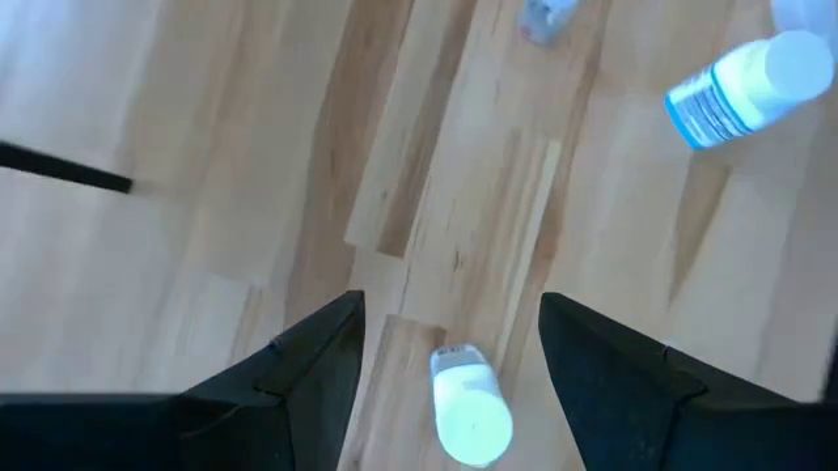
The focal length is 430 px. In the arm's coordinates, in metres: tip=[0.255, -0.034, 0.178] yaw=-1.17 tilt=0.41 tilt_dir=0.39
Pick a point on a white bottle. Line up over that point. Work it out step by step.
White bottle: pixel (773, 73)
Where the gripper would land: (436, 284)
Error right in the picture: about 0.178 m
Error up in the picture: about 0.115 m
Picture right, in the arm's axes = (cos(yaw), sin(yaw)) = (cos(-1.17), sin(-1.17)) = (0.390, -0.921)
Picture up, in the arm's axes = (-sin(yaw), cos(yaw)) = (0.921, 0.390)
Move = error right * picture right + error up * picture up = 0.178 * (0.390, -0.921) + 0.115 * (0.921, 0.390) = (0.175, -0.119) m
Target = tip + move = (0.255, -0.034) + (0.175, -0.119) = (0.430, -0.153) m
Length of the move = sqrt(0.175^2 + (-0.119)^2) = 0.212 m
Lined up to begin with (within 0.02 m)? 0.212 >= 0.02, so no
